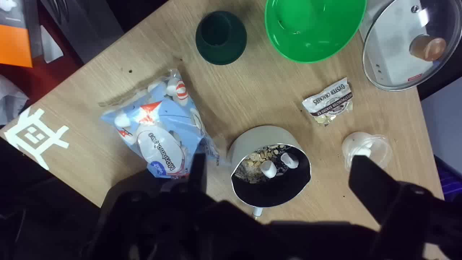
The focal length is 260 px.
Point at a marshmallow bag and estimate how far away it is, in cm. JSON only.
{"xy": [156, 120], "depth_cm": 44.6}
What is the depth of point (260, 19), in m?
0.455
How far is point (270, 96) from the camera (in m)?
0.530
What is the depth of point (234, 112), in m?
0.536
